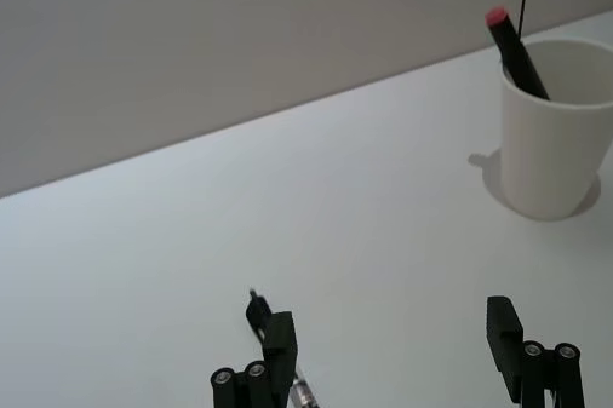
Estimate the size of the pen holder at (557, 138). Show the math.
True size ≈ 14.5 cm
Edge pixels: (510, 203), (591, 41)
Size in the image = √((591 - 510)² + (203 - 41)²) = 181 px
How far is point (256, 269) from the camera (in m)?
0.385
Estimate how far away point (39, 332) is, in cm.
34.7
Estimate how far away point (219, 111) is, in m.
0.507
